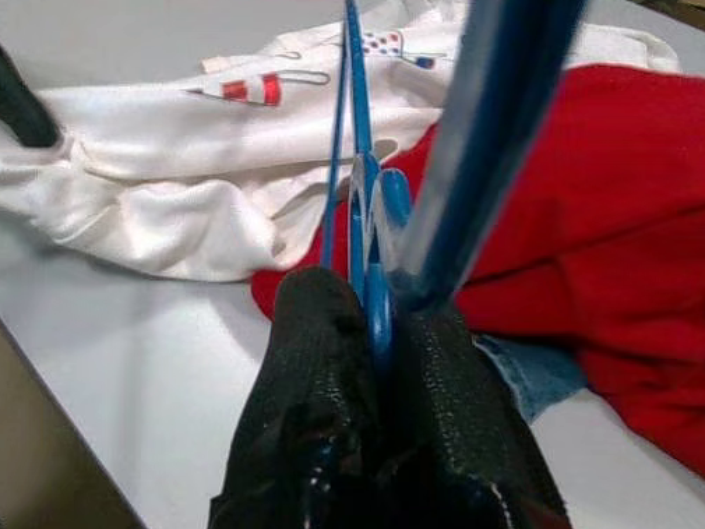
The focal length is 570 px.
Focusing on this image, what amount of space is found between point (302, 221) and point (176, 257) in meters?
0.066

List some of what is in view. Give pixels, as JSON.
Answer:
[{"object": "blue hanger", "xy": [528, 36]}]

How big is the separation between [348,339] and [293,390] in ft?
0.035

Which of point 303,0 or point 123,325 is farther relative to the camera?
point 303,0

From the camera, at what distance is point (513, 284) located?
24.6 centimetres

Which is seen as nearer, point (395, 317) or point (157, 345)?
point (395, 317)

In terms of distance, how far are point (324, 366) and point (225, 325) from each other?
0.208 m

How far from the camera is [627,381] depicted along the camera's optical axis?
0.255 metres

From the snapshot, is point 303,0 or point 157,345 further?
point 303,0

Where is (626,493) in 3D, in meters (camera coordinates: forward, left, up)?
(0.250, -0.114, -0.096)

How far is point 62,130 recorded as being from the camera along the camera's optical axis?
0.244 meters

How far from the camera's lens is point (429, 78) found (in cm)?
32.0

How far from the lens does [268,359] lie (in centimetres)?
7.1

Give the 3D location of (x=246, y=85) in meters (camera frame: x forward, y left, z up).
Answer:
(0.275, 0.053, 0.088)

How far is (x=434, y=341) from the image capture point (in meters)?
0.070

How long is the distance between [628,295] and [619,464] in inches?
3.10

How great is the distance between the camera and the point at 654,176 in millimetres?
229

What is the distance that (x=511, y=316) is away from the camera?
0.814ft
